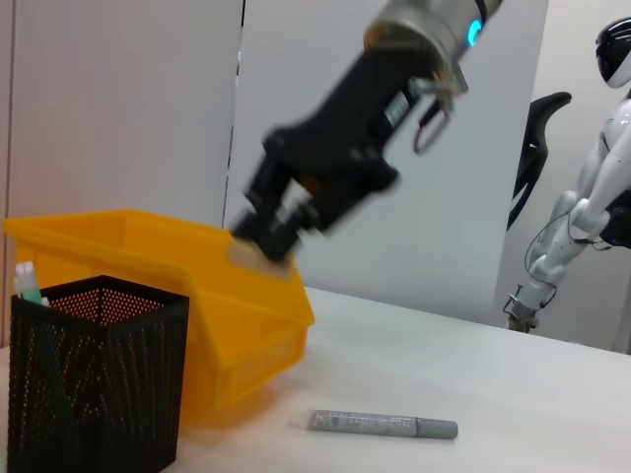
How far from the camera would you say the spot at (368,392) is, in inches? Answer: Depth: 20.8 in.
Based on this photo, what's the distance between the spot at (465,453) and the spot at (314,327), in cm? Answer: It's about 26.8 cm.
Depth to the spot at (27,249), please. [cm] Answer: I'd say 47.4 cm.
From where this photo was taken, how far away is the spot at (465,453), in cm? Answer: It's 44.6 cm away.
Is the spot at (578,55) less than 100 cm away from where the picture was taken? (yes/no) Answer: No.
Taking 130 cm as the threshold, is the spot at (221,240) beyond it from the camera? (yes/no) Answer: No.
